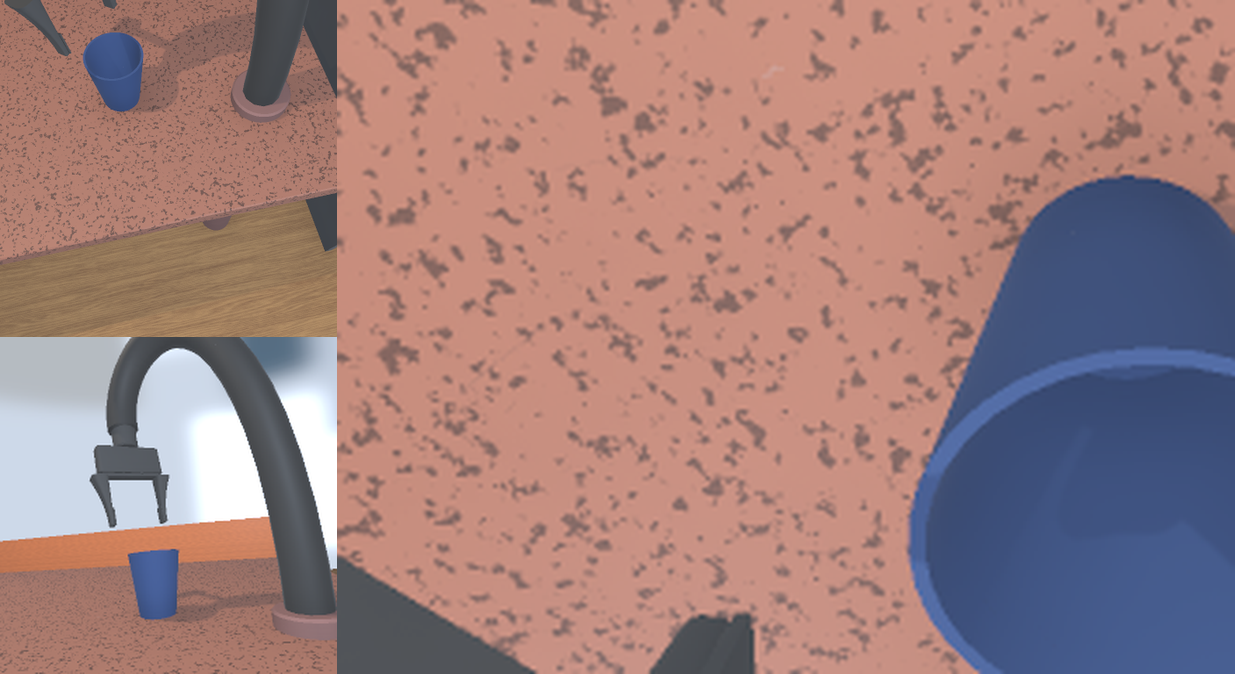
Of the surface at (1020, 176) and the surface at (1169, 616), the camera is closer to the surface at (1169, 616).
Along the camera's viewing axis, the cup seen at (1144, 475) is 25.4 centimeters out.
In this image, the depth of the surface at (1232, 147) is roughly 24.6 centimeters.
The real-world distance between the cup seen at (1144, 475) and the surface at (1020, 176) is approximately 7.5 centimeters.
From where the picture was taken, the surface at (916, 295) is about 28.5 centimeters away.
